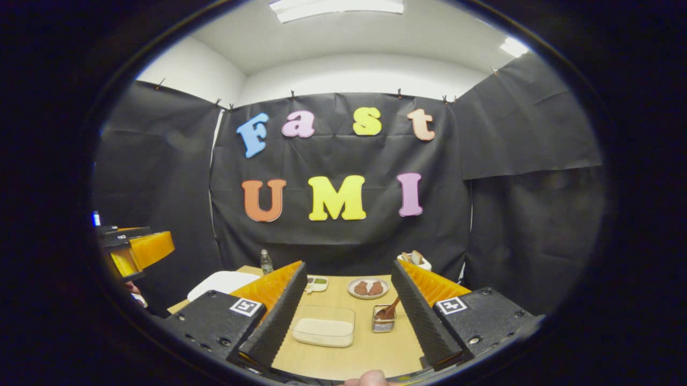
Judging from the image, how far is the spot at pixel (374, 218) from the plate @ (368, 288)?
approx 48.3 cm
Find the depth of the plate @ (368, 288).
73.2 cm.
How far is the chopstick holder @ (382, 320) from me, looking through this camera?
It's 42.6 cm away.
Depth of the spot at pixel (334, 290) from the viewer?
Looks like 73.7 cm.
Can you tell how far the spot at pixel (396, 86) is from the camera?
Maybe 116.4 cm.
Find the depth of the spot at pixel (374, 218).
Roughly 105.1 cm from the viewpoint.
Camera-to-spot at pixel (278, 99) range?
The spot at pixel (278, 99) sits about 105.5 cm away.
